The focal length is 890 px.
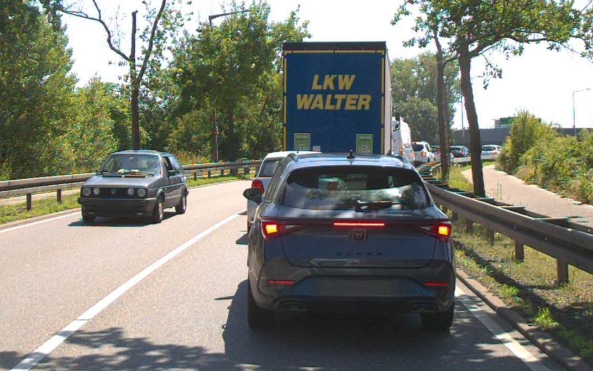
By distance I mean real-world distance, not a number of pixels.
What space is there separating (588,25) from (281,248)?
45.7ft

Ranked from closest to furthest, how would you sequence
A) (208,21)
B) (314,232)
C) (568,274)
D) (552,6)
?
(314,232)
(568,274)
(552,6)
(208,21)

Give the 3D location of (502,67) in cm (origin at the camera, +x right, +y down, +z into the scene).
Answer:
(688, -375, 3004)

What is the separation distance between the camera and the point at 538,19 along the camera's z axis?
17.5 metres

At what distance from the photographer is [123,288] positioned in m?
9.68

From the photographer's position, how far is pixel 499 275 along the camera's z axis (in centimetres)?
1004

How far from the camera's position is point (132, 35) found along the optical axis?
104 ft

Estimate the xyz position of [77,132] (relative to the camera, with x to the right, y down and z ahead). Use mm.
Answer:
(-9543, -2188, 38450)

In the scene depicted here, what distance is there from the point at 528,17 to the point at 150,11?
54.9 ft

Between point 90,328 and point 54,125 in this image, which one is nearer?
point 90,328

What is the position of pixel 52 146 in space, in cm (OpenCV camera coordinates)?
(-932, -141, 3372)

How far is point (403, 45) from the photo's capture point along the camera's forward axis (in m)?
19.0

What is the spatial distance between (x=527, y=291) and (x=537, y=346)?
2.07 m

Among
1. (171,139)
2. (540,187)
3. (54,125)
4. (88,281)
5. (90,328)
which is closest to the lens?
(90,328)

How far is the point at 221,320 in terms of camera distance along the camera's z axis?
7.94 meters

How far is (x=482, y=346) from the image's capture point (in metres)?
6.88

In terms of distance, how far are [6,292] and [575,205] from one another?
14576 mm

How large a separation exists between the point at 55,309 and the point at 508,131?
34.4 metres

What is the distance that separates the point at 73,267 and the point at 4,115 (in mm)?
24264

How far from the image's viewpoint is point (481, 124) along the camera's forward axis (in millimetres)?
18989

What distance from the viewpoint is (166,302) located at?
8.91m

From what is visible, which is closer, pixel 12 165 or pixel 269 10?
pixel 12 165

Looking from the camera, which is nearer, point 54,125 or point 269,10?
point 54,125
